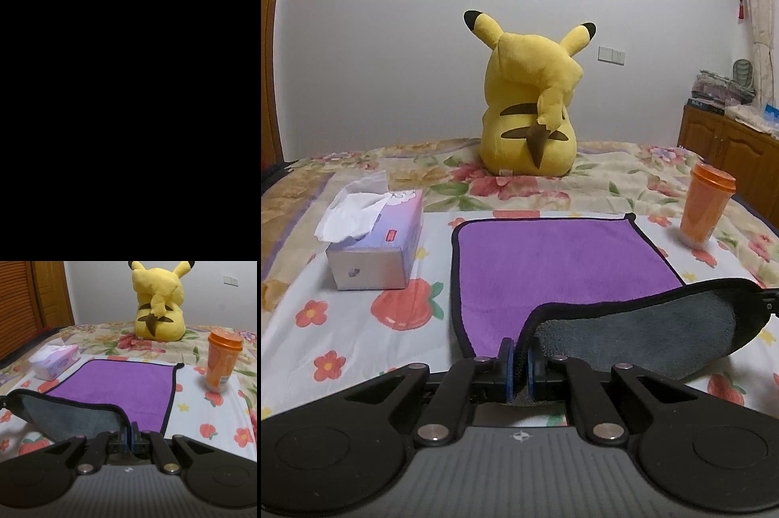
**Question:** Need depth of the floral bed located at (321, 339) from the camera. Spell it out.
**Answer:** Twenty-four centimetres.

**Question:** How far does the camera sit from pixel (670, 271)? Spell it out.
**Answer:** Thirty-seven centimetres.

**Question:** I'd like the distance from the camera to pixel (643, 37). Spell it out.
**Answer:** One hundred thirty centimetres.

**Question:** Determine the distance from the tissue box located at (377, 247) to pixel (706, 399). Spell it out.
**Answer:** Thirty centimetres.

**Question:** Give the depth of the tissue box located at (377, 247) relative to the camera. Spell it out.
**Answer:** Twenty-eight centimetres.

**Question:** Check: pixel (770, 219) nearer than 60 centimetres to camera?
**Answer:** No.

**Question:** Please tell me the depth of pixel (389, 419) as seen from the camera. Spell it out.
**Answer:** Six centimetres.

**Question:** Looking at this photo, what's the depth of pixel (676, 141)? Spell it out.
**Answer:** One hundred seventy-four centimetres.

